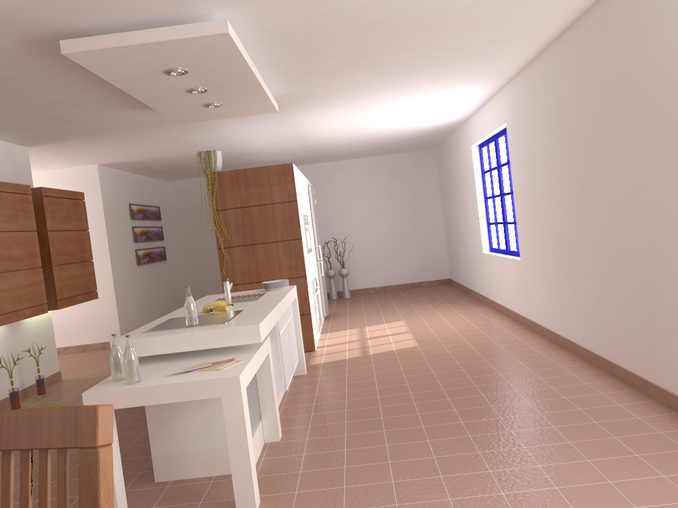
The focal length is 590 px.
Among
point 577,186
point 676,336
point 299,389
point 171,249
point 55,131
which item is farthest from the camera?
point 171,249

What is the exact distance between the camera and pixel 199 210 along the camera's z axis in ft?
35.7

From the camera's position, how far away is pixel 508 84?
5.84 metres

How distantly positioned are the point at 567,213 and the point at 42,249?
480 cm

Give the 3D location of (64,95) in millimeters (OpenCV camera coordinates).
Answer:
(-2061, -1191, 4410)

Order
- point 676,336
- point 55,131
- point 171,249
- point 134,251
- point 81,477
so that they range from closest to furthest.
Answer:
point 81,477, point 676,336, point 55,131, point 134,251, point 171,249

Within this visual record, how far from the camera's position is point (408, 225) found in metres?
10.8

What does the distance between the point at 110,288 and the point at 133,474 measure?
5.04 metres

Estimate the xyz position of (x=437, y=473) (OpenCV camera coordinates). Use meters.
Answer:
(0.49, 1.09, 2.91)

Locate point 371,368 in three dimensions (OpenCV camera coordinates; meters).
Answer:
(0.28, 1.01, 5.18)

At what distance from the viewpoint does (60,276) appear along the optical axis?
581 centimetres

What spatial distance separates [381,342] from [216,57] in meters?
3.69

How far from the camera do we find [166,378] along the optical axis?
2.82 meters

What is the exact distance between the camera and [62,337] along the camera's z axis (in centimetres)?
801

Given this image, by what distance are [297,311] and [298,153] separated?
4432mm

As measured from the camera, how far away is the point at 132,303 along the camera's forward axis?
336 inches

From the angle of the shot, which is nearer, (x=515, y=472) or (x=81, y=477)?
(x=81, y=477)

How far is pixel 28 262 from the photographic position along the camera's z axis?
527cm

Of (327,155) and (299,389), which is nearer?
(299,389)

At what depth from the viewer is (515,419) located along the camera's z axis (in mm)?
3516

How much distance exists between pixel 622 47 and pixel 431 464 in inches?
104

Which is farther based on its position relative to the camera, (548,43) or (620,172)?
(548,43)

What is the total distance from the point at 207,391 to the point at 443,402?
1.89 m
